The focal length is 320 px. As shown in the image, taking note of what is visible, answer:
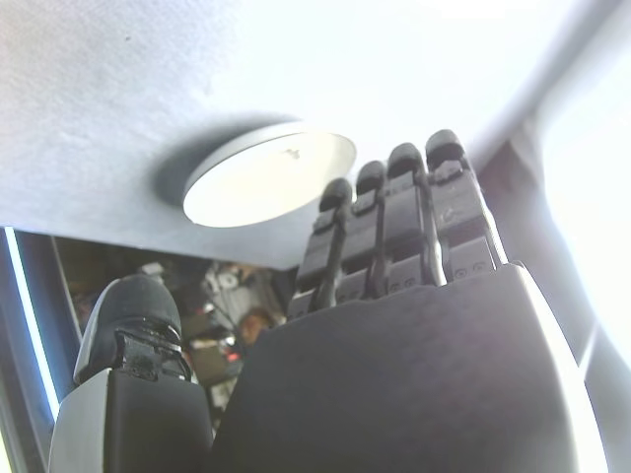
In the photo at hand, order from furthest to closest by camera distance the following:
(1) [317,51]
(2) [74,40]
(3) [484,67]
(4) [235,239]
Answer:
(4) [235,239] → (3) [484,67] → (1) [317,51] → (2) [74,40]

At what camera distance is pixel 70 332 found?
1.737ft

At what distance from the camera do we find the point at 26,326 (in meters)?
0.48

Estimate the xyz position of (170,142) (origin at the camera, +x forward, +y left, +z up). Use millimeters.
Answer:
(253, 131, 85)

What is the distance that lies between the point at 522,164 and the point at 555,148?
0.355 ft

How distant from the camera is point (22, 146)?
0.20m

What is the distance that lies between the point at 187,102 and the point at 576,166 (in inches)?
22.33

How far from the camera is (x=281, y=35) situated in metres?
0.20

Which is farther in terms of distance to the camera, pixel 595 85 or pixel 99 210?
pixel 595 85

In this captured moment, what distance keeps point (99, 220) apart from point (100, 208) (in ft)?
0.08

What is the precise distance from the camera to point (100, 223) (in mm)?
324

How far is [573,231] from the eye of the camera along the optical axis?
23.26 inches

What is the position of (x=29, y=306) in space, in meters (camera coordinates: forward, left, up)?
(0.492, 0.478, -0.087)

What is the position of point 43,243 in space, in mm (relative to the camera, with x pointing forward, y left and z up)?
(563, 517, 13)

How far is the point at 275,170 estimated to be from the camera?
36.7 cm

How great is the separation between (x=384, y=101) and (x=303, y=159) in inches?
4.13

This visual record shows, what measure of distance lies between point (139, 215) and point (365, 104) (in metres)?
0.26

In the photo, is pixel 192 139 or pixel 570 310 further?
pixel 570 310

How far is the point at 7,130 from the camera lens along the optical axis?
18.3cm

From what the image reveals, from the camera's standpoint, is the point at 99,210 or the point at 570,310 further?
the point at 570,310

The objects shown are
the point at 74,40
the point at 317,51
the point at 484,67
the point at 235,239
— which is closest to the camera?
the point at 74,40

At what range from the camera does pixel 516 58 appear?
368mm
